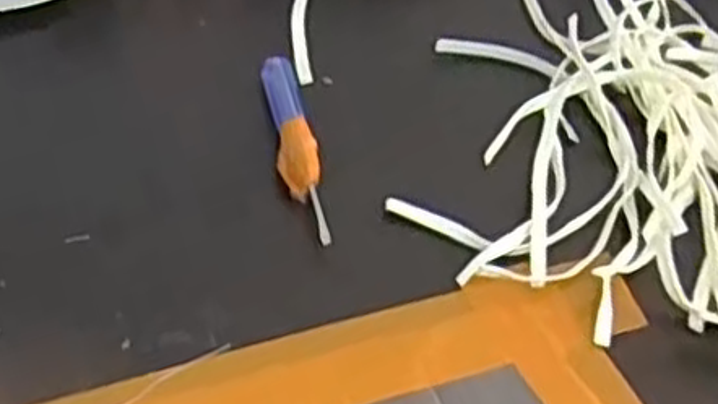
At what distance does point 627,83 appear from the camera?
1.822ft

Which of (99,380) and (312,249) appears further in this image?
(312,249)

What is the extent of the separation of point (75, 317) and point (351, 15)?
0.260m

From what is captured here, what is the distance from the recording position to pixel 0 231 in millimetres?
436

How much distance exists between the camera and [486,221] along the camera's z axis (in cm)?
47.2

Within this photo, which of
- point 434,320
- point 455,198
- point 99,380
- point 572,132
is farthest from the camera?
point 572,132

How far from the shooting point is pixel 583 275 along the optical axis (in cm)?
45.9

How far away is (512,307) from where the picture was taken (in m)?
0.448

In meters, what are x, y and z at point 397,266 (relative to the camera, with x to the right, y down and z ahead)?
(0.017, 0.029, 0.452)

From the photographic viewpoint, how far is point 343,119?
505 millimetres

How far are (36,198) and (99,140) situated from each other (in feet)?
0.173

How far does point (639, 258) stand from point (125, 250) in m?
0.231

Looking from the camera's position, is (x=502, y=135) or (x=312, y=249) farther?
(x=502, y=135)

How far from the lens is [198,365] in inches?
15.75

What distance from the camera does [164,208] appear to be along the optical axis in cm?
45.3

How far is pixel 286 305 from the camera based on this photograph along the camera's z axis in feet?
1.403

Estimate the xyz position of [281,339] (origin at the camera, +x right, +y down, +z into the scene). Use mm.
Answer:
(-32, 57, 414)

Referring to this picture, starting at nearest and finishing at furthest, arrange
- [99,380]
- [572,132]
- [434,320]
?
[99,380]
[434,320]
[572,132]

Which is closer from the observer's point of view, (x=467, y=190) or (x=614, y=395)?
(x=614, y=395)

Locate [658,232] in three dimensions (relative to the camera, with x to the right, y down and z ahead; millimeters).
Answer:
(137, 14, 473)

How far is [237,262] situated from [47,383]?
0.097 m

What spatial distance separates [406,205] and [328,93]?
0.280ft

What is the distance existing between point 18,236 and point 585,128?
0.293 m
